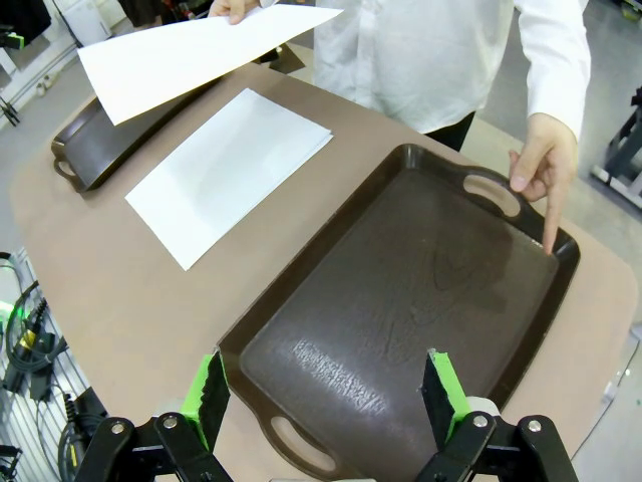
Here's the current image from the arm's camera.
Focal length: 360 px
Q1. Give me the depth of the surface at (366, 127).
A. 0.290 m
B. 0.155 m
C. 0.543 m
D. 1.014 m
A1. C.

Q2. How far from the surface at (445, 256) is the surface at (297, 237)?
A. 0.738 m
B. 0.190 m
C. 0.374 m
D. 0.096 m
A2. B.

Q3. The surface at (599, 246) is how far from the surface at (39, 418)?
A. 1.051 m
B. 0.489 m
A3. A.

Q4. From this vantage point, how far off is the surface at (445, 256)?
A. 0.234 m
B. 0.130 m
C. 0.421 m
D. 0.073 m
A4. C.

Q5. Measure how far the surface at (447, 113) and the surface at (366, 127) are from each other.
A. 0.191 m
B. 0.124 m
C. 0.295 m
D. 0.456 m
A5. A.

Q6. Estimate the camera's range to the surface at (297, 237).
A. 0.471 m
B. 0.246 m
A6. A.

Q7. Estimate depth: the surface at (447, 113).
A. 0.617 m
B. 1.840 m
C. 1.065 m
D. 0.357 m
A7. A.

